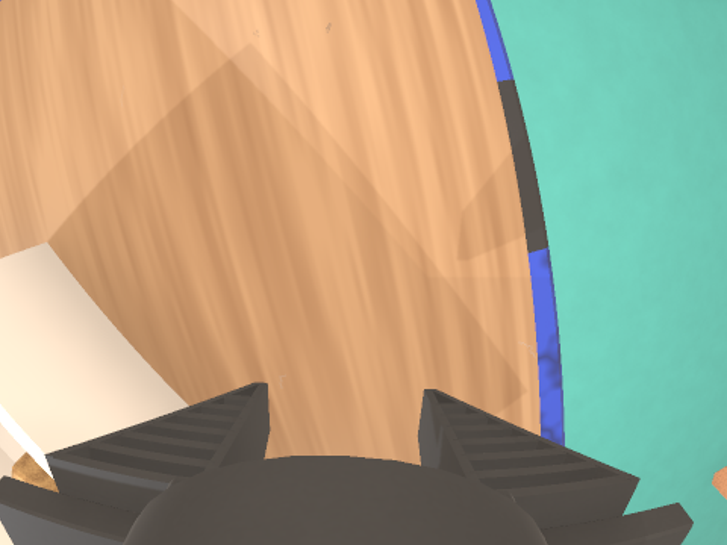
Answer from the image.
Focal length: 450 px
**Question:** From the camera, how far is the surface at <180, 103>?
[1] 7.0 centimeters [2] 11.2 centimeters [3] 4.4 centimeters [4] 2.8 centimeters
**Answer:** [2] 11.2 centimeters

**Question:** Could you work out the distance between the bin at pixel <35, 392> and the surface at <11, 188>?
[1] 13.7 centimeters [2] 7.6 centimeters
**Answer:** [2] 7.6 centimeters

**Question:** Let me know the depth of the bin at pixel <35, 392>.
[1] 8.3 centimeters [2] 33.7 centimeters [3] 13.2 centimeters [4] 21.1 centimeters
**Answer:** [1] 8.3 centimeters

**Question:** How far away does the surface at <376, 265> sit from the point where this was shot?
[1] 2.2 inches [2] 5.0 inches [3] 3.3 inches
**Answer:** [2] 5.0 inches

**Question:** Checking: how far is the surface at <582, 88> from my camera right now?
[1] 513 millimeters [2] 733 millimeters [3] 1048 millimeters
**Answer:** [2] 733 millimeters

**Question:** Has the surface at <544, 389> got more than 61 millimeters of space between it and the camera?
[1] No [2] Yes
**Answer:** [2] Yes

